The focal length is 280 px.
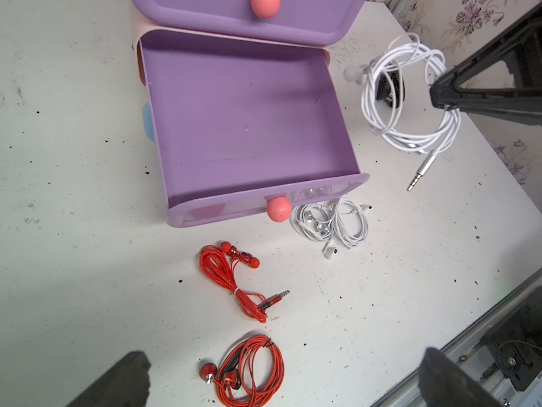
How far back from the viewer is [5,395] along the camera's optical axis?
0.224 metres

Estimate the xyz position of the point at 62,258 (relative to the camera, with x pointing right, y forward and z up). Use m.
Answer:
(-0.197, 0.274, -0.048)

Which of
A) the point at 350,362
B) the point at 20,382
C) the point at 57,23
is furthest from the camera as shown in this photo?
the point at 57,23

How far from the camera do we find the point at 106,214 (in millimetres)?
303

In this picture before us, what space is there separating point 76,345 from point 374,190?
403 mm

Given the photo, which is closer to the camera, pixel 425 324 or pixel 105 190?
pixel 105 190

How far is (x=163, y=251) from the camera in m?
0.303

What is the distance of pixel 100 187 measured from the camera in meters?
0.314

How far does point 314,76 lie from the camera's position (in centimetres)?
34.3

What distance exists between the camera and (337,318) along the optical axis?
326mm

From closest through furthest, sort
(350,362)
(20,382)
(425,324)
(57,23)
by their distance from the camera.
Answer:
1. (20,382)
2. (350,362)
3. (425,324)
4. (57,23)

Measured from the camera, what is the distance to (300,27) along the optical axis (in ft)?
0.870

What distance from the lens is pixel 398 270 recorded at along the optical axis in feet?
1.252

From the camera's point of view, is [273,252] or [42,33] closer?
[273,252]

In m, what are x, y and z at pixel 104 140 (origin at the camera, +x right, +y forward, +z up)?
(-0.195, 0.339, 0.070)

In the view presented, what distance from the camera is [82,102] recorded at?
35.3cm

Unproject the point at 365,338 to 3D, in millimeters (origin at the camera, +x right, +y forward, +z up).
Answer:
(113, 326, -151)

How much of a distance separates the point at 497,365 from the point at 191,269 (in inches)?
16.54

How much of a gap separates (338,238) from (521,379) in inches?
11.42

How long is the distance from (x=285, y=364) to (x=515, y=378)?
12.32 inches

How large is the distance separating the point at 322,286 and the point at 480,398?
0.275m

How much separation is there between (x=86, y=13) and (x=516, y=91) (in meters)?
0.525

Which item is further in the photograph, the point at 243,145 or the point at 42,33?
the point at 42,33
